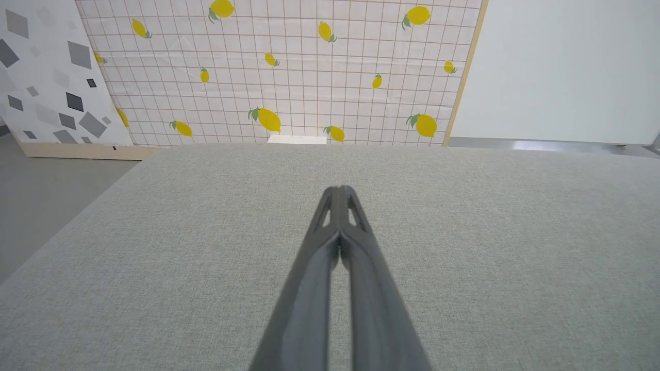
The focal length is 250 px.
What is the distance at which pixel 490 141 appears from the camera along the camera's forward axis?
1.155m

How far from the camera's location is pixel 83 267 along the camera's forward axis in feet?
0.807

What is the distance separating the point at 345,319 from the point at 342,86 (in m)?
0.807

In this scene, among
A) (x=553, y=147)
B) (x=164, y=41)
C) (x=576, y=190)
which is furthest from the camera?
(x=553, y=147)

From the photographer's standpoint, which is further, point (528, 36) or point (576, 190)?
point (528, 36)

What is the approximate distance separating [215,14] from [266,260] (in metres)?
0.830

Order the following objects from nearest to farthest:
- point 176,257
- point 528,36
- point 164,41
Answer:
point 176,257
point 164,41
point 528,36

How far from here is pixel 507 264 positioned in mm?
247

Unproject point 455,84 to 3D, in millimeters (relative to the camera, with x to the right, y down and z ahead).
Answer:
(436, -318, 868)

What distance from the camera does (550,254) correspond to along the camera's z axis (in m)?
0.256

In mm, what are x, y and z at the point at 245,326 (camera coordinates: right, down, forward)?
(-67, 121, 202)

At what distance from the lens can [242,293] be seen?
0.732 feet

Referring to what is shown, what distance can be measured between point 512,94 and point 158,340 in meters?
1.312

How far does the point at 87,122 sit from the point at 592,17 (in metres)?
1.955

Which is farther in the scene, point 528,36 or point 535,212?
point 528,36

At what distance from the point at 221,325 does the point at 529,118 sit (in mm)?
1362

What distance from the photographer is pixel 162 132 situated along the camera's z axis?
1000mm

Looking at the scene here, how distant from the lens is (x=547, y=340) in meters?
0.192

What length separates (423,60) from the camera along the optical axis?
828 millimetres

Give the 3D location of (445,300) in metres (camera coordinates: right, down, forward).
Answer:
(0.102, 0.108, 0.218)

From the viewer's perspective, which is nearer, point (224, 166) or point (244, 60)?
point (224, 166)

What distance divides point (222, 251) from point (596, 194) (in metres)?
0.502

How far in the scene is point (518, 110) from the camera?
106.5 centimetres
